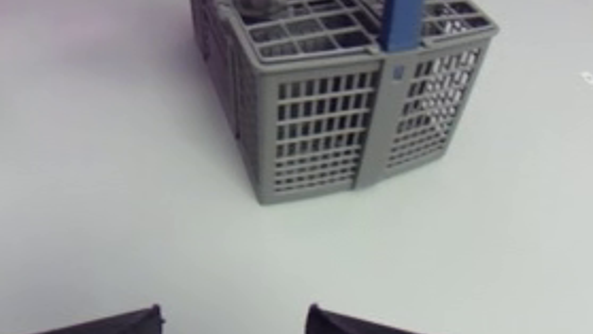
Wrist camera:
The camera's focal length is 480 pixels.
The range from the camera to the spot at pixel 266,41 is 24.9 cm.
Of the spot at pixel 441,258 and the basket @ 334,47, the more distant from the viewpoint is the spot at pixel 441,258.
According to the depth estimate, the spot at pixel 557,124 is 38.8 cm from the camera.
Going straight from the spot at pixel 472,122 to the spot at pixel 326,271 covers 18.6 cm.
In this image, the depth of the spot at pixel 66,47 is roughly 42.4 cm.
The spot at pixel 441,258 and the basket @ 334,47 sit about 15.2 cm from each other.
